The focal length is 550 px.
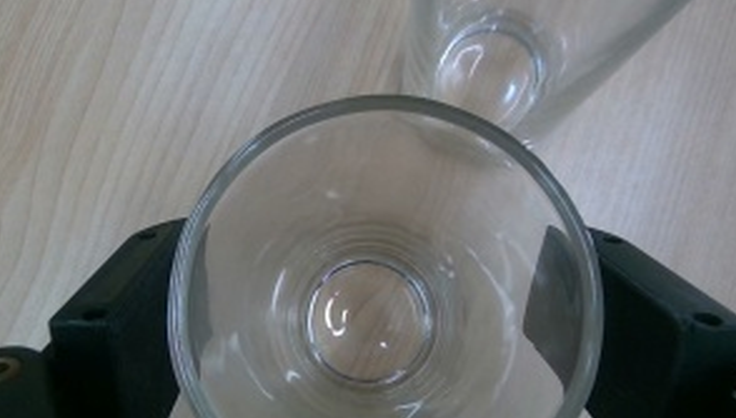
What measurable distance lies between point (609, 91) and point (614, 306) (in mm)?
140

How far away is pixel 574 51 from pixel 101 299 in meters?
0.11

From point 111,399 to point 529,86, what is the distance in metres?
0.17

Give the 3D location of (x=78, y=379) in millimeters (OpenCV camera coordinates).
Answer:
(-39, 23, 69)

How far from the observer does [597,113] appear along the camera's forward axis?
0.666 ft

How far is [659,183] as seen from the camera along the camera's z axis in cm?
19.8

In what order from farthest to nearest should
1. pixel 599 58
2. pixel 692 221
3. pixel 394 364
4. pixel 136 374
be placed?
1. pixel 692 221
2. pixel 394 364
3. pixel 599 58
4. pixel 136 374

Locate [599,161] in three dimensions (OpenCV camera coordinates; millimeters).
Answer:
(80, -16, 199)

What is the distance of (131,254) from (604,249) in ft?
0.26

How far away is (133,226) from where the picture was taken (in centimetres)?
19.0

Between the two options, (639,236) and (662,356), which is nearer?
(662,356)

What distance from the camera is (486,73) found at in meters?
0.20

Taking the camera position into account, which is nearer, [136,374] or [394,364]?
[136,374]

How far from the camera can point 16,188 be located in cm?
19.2

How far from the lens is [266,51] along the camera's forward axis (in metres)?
0.21

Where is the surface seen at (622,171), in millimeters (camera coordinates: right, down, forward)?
(88, -13, 198)

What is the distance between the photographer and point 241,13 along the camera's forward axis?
0.21 m

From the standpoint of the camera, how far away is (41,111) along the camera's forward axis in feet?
0.65

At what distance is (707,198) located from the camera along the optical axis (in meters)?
0.20

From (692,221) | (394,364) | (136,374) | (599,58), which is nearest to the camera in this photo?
(136,374)

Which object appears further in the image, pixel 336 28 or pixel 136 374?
pixel 336 28

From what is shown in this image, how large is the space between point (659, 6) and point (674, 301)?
2.29 inches

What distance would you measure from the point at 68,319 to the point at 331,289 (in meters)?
0.12
